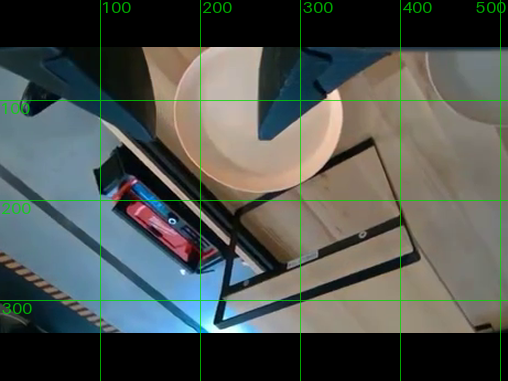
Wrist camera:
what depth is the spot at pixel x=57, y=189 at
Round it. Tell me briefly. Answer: Depth: 166cm.
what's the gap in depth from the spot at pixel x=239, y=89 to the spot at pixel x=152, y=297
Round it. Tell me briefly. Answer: Estimated 167cm.
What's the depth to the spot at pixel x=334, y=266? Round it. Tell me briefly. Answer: Approximately 33cm.
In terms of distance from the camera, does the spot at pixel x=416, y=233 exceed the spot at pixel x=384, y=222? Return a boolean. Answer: True
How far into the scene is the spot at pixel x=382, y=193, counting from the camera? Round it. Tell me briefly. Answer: Estimated at 46cm.
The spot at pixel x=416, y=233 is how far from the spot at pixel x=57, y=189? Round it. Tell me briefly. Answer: They're about 164cm apart.
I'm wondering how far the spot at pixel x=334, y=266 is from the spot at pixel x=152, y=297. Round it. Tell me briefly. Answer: It comes to 194cm.
